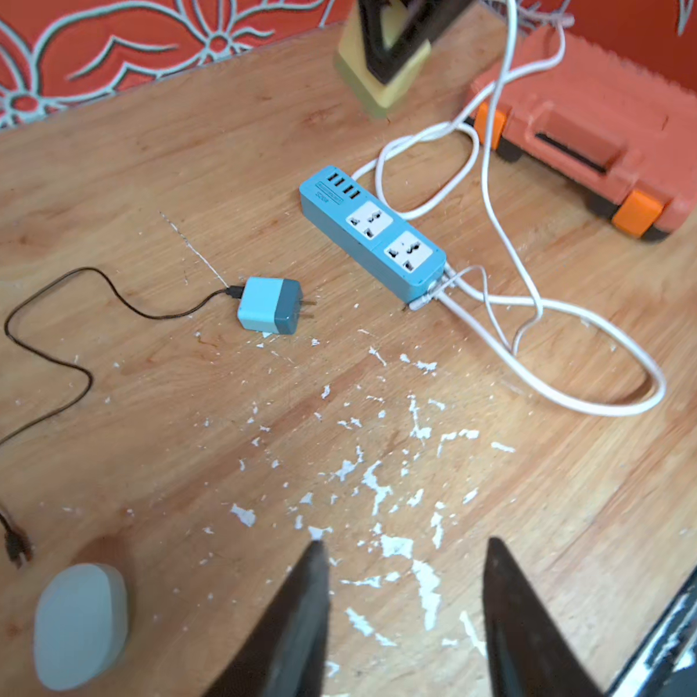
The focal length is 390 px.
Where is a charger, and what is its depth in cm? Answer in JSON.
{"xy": [268, 304], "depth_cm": 32.7}
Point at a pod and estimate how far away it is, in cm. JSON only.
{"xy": [79, 621], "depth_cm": 22.8}
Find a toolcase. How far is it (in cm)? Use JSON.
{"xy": [604, 121], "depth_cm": 42.8}
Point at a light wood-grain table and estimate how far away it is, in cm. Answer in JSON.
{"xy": [138, 180], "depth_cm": 41.1}
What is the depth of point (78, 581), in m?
0.237
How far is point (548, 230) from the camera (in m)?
0.427
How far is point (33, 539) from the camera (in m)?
0.264
